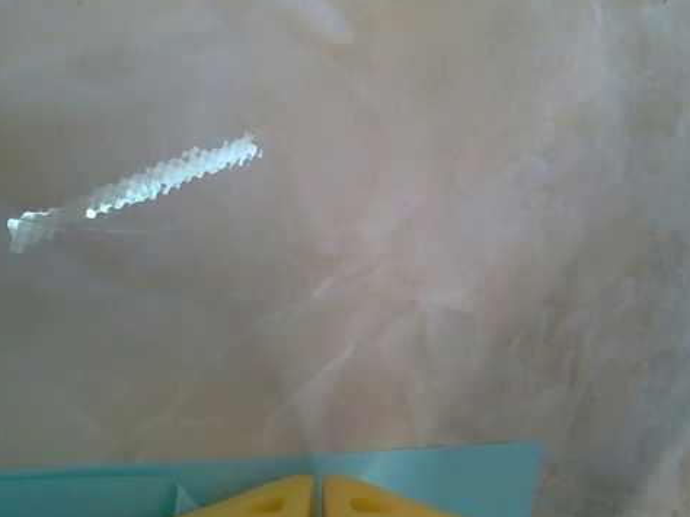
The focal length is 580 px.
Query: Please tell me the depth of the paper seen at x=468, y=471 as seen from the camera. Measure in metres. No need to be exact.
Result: ~0.12 metres.
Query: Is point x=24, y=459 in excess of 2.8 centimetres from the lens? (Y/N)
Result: Y.
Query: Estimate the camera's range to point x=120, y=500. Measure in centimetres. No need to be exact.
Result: ~7 centimetres.
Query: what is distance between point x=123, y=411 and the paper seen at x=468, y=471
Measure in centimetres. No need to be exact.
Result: ~8 centimetres.
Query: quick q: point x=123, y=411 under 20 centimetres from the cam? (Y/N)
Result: Y.
